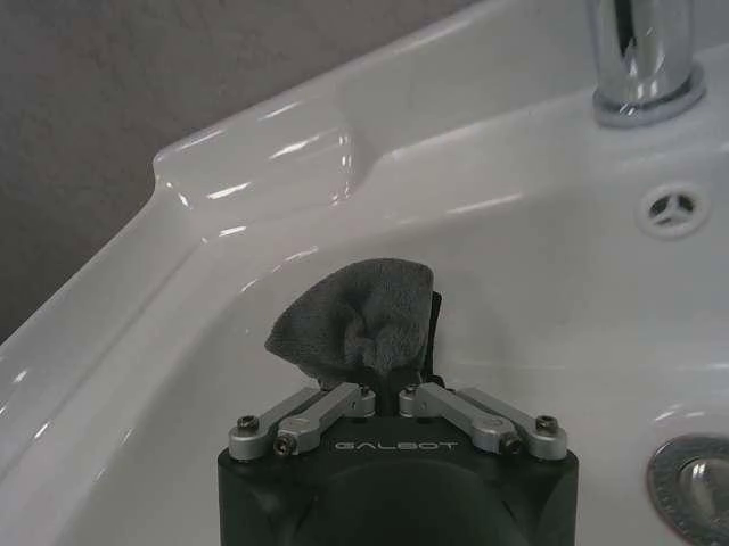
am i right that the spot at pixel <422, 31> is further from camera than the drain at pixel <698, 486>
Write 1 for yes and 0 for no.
1
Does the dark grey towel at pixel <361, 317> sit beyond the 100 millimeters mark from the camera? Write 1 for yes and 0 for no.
1
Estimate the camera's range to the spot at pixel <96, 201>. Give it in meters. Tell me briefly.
The range from the camera to the spot at pixel <96, 201> is 0.543 meters.
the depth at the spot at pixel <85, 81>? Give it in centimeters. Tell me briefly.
The spot at pixel <85, 81> is at a depth of 42.1 centimeters.
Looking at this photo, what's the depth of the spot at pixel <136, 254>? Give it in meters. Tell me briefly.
The spot at pixel <136, 254> sits 0.387 meters from the camera.
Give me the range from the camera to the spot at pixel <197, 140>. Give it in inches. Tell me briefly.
The spot at pixel <197, 140> is at a depth of 15.7 inches.
